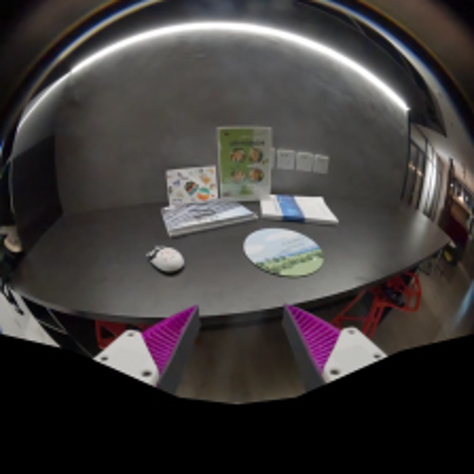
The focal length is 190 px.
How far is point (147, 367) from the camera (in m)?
0.063
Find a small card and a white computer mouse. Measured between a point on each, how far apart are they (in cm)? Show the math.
Small card: pixel (185, 185), depth ≈ 72.4 cm
White computer mouse: pixel (166, 259), depth ≈ 38.2 cm
Gap across the image ≈ 26.8 cm
Depth gap = 72.4 - 38.2 = 34.2 cm
Straight-line distance = √(gap across the image² + depth gap²) = √(26.8² + 34.2²) = 43.4 cm
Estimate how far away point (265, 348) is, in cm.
109.6
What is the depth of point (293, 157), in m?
0.784
